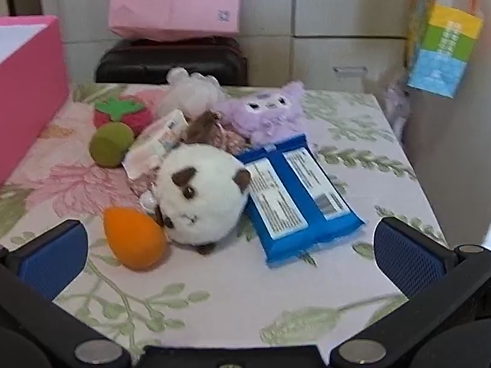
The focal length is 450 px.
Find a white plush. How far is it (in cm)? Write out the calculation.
Location: (202, 184)
Edges: (175, 242), (221, 148)
Size in pixels = √((221 − 175)² + (242 − 148)²) = 105 px
Real size ≈ 7.7 cm
Depth = focal length × real size ÷ size in pixels = 450 × 7.7 ÷ 105 = 33.0 cm
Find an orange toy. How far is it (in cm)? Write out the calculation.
Location: (136, 237)
Edges: (118, 205), (152, 268)
Size in pixels = √((152 − 118)² + (268 − 205)²) = 72 px
Real size ≈ 5.3 cm
Depth = focal length × real size ÷ size in pixels = 450 × 5.3 ÷ 72 = 33.1 cm
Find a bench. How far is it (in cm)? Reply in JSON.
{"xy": [223, 291], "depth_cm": 29.8}
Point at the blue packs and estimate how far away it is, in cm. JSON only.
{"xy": [297, 198], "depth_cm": 35.4}
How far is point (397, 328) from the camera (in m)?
0.06
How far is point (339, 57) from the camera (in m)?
1.25
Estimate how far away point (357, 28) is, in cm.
120.4
